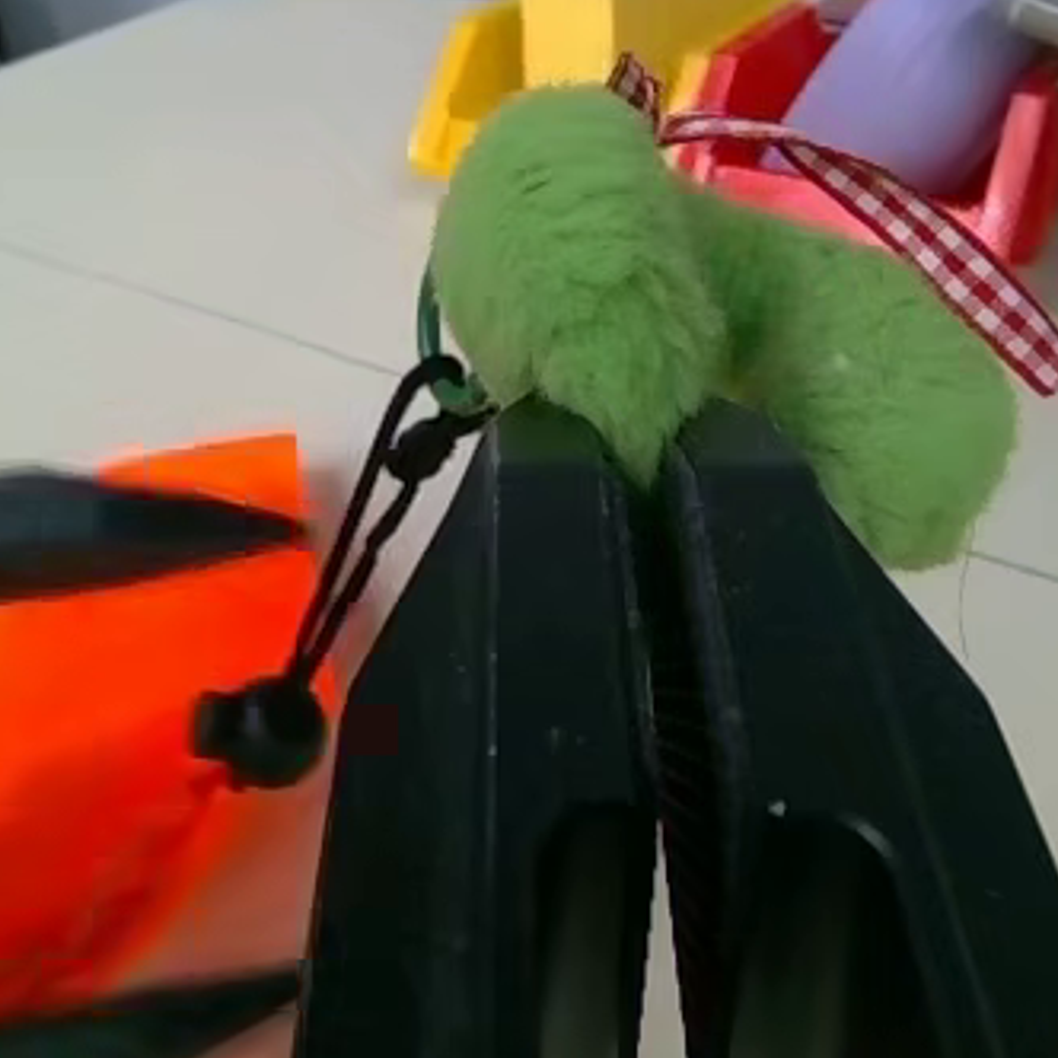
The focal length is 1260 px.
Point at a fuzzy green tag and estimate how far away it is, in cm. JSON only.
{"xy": [709, 310], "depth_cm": 9.8}
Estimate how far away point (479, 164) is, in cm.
11.2
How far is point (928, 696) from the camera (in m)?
0.066
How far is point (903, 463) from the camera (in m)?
0.112
